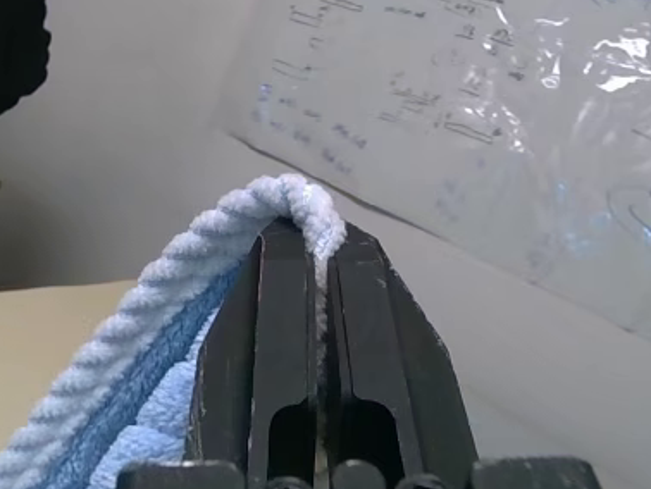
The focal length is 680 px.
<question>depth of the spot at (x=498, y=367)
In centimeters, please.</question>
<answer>Approx. 135.4 cm.</answer>
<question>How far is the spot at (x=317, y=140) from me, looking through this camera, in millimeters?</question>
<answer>Approx. 1482 mm.</answer>
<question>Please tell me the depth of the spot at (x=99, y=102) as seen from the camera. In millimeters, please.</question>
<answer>Approx. 1760 mm.</answer>
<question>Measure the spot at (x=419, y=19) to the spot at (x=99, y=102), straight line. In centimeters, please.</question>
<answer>Approx. 89.9 cm.</answer>
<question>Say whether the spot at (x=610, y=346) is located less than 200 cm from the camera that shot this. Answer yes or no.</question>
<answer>Yes.</answer>
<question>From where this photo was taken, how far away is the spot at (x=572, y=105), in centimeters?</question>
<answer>Approx. 125.7 cm.</answer>
